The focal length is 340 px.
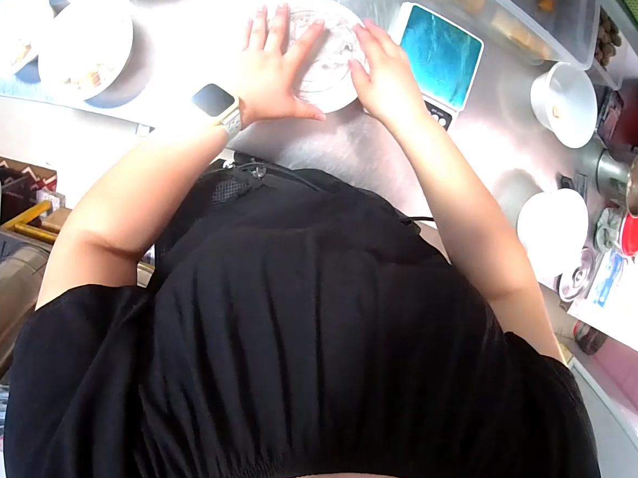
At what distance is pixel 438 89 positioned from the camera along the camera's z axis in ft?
1.54

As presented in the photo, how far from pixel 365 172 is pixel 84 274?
0.44m

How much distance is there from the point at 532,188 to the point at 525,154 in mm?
72

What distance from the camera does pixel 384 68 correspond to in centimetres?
35.7

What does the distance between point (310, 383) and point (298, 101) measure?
1.135ft

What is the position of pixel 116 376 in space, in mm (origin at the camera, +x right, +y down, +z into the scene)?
(-107, 72, 144)

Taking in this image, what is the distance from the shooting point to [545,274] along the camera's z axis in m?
0.69

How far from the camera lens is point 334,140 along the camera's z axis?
1.721 ft

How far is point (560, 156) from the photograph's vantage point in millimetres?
592

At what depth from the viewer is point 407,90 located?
0.36m

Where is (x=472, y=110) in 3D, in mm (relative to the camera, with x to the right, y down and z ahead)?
(305, -258, 583)

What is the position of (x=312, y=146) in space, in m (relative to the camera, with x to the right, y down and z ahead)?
(-0.009, -0.147, 0.522)

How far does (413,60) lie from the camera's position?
44.5 cm

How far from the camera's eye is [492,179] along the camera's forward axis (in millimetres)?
610

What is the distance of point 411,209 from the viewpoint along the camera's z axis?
0.55m
